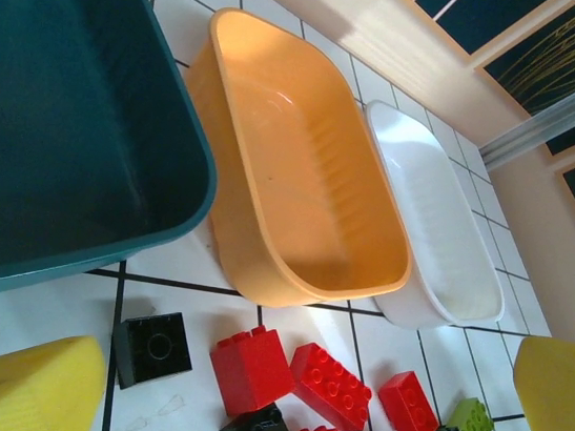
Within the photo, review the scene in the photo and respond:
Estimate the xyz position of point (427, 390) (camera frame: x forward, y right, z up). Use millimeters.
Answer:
(388, 132, -165)

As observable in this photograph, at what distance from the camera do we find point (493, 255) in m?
0.64

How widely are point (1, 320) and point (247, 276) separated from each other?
13.1 centimetres

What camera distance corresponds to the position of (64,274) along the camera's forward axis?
205mm

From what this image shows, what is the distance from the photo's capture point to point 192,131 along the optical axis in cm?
24.3

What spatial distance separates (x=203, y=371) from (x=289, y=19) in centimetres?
44.8

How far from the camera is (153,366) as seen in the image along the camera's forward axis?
0.21m

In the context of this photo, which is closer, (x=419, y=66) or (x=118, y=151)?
(x=118, y=151)

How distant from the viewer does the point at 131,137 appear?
0.28 meters

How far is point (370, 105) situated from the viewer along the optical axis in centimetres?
42.1

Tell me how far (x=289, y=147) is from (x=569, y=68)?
601mm

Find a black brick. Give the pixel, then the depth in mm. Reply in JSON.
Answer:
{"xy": [151, 347], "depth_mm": 217}

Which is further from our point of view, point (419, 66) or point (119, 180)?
point (419, 66)

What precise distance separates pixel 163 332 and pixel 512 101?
77.4cm

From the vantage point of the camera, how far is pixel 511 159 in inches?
33.33

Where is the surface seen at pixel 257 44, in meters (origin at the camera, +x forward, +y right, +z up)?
(0.367, -0.027, 0.152)

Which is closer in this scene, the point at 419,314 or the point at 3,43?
the point at 3,43

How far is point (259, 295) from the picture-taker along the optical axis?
0.28 metres
